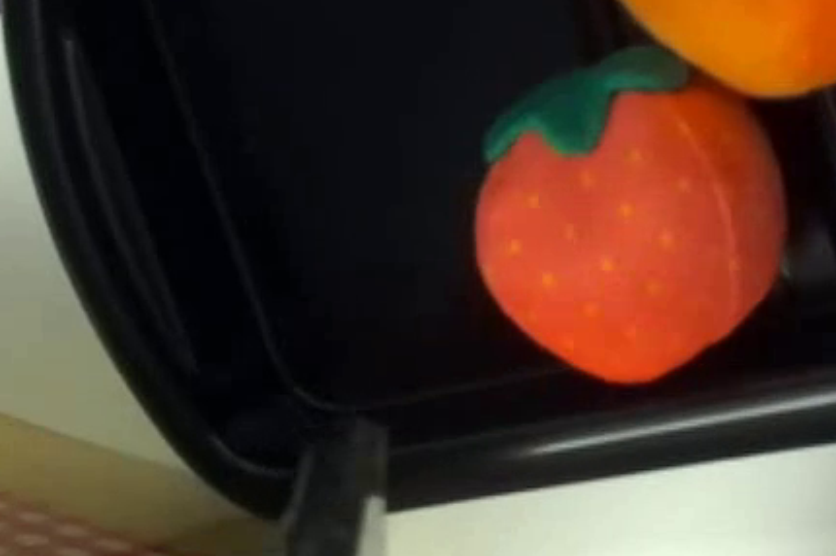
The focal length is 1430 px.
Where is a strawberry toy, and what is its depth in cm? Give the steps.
Pixel: (630, 195)
Opposite edges: (499, 301), (761, 126)
Size in pixels = √((761 - 499)² + (301 - 126)²) = 315 px
Actual size ≈ 5.0 cm
Depth = focal length · actual size / size in pixels = 1430 · 5.0 / 315 = 22.7 cm
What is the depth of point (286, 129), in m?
0.304
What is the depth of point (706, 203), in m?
0.217
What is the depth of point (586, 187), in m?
0.218
